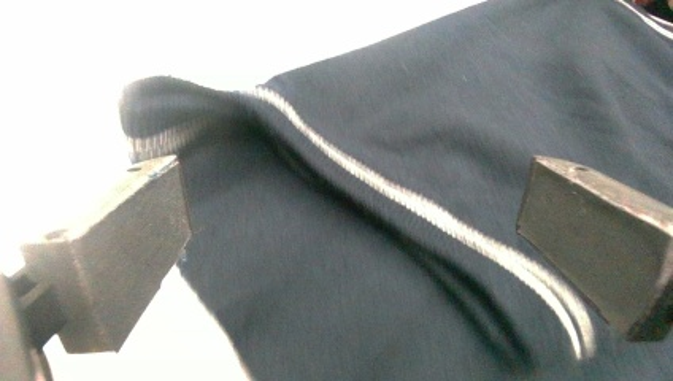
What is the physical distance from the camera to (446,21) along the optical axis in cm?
30.6

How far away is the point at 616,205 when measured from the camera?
63 mm

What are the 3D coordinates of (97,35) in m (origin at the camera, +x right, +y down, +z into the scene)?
(-0.155, -0.101, 0.223)

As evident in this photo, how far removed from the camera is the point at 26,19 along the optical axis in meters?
0.218

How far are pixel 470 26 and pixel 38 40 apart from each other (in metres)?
0.328

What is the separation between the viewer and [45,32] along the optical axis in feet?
0.706

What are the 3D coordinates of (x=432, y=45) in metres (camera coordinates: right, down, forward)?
(0.079, -0.118, 0.278)

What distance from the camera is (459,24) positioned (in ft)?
1.013

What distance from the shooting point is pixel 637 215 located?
0.195 ft

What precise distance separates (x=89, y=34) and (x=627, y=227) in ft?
0.944

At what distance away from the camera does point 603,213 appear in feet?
0.214

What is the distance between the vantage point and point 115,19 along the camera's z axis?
0.235m

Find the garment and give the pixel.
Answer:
(381, 238)
